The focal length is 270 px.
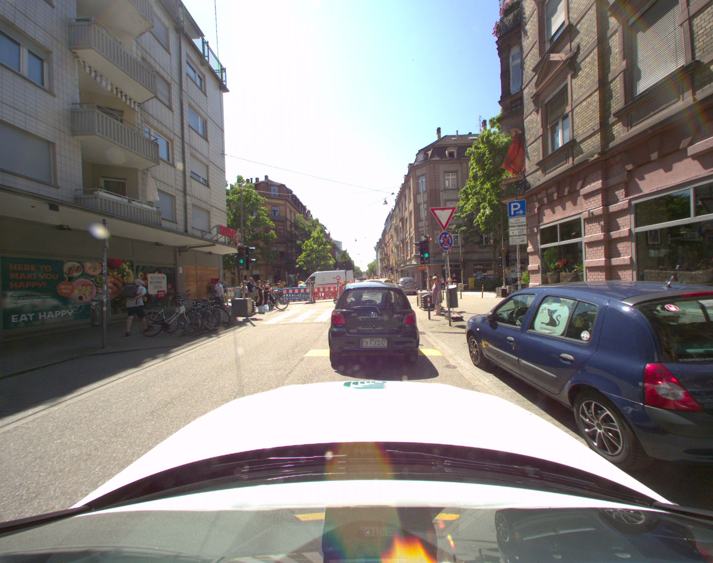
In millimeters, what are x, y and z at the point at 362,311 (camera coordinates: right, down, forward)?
(19, 523, 4556)

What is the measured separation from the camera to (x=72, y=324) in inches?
345

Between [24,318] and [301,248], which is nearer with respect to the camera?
[24,318]

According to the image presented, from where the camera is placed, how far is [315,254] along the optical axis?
4059 centimetres

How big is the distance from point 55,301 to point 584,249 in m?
16.3

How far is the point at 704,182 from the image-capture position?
518 cm

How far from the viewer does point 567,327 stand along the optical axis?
2609 mm

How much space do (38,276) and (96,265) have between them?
5.78ft

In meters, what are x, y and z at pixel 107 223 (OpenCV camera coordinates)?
(-8.34, -1.83, 8.76)

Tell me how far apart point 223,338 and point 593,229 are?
36.2ft

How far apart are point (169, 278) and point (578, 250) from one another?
1691cm

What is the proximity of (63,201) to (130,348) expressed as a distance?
4126mm

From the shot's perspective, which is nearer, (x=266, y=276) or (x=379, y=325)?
(x=379, y=325)

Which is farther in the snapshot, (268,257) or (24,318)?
(268,257)

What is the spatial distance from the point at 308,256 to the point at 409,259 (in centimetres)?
1609

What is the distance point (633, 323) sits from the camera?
2433 millimetres

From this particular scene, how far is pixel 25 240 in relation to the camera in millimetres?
7623

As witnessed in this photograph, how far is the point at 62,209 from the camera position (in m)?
7.10

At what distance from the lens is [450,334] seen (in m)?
7.26

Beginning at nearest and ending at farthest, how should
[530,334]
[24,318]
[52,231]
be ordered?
[530,334] → [24,318] → [52,231]

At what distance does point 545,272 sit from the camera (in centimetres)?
1015

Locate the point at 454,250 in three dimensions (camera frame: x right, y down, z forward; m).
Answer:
(11.47, -3.62, 32.84)

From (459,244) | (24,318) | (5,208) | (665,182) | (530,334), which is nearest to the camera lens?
(530,334)
